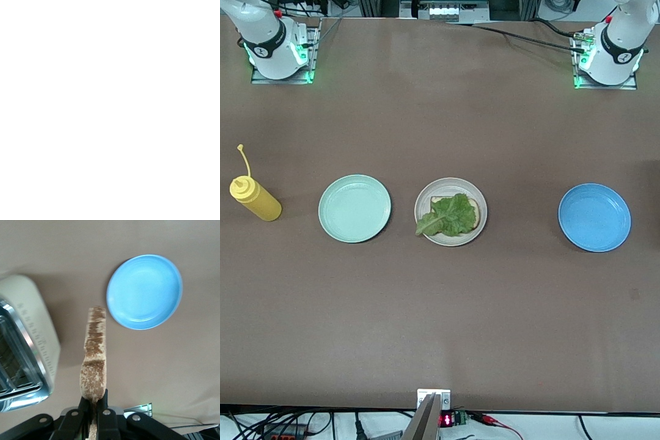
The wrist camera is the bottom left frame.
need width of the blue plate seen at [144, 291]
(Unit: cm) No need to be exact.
Just about 20cm.
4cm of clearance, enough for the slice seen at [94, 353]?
Yes
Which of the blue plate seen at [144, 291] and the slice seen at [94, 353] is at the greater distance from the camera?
The blue plate sits farther back.
